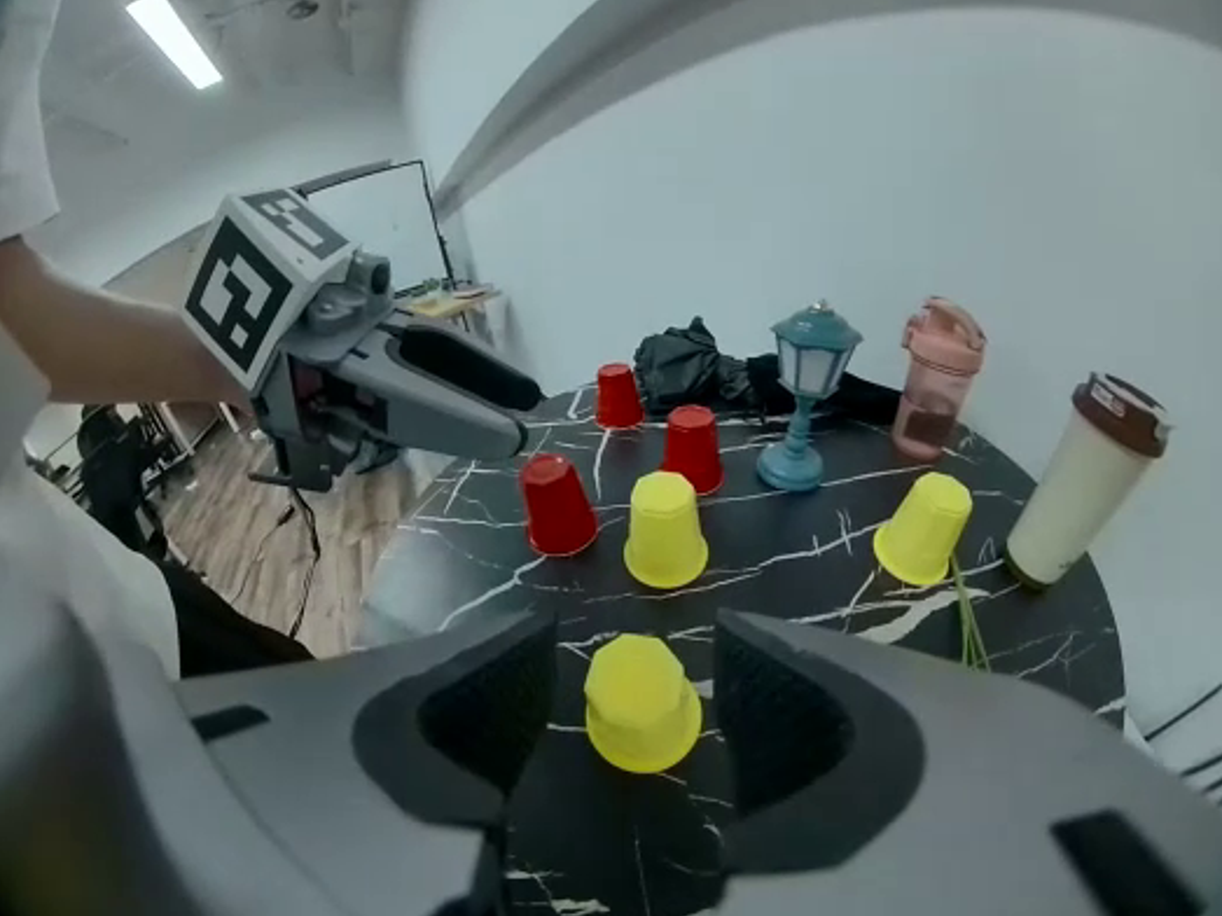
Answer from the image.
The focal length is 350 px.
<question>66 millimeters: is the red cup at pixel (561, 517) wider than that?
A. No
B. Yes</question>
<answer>A</answer>
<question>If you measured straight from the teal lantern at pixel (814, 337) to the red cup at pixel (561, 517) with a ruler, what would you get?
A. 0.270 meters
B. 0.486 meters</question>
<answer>A</answer>
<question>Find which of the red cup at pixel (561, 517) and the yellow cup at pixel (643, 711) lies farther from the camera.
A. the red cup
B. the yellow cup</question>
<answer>A</answer>
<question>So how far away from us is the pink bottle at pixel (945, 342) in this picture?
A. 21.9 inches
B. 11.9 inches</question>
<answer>B</answer>
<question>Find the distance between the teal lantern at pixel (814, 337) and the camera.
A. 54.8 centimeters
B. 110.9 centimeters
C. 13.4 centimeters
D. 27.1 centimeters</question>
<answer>D</answer>
